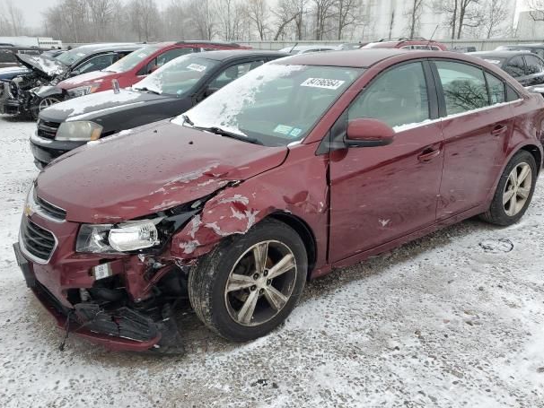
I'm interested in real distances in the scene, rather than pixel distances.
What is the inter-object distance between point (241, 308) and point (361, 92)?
1596 millimetres

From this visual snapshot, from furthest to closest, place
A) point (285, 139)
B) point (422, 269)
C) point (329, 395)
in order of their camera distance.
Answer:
point (422, 269), point (285, 139), point (329, 395)

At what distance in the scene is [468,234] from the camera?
13.9 ft

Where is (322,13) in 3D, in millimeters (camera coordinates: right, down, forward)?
(5257, -19781, 47027)

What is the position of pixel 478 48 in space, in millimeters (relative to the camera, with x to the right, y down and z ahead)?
(15997, -11999, 34951)

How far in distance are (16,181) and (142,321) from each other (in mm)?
4390

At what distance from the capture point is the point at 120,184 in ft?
8.11

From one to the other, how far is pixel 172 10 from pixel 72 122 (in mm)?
78383

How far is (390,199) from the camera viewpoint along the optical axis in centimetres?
314

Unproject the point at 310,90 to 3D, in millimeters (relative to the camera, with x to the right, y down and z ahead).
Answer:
(270, -804, 3204)

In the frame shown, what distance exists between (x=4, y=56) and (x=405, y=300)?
74.5 ft

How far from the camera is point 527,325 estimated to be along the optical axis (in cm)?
284

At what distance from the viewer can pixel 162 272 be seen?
2395 mm

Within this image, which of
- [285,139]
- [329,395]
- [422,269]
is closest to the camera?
[329,395]

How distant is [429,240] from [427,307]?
117cm

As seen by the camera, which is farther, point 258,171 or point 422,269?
point 422,269

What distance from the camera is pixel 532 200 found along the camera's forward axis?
5.13 metres

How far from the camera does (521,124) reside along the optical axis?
4.07 metres

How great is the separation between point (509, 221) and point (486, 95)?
1.28 meters

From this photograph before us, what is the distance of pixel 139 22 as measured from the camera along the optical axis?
71.0 metres

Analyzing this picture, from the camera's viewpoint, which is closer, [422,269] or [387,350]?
[387,350]

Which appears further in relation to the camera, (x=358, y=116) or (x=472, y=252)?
(x=472, y=252)

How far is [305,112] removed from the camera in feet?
9.90
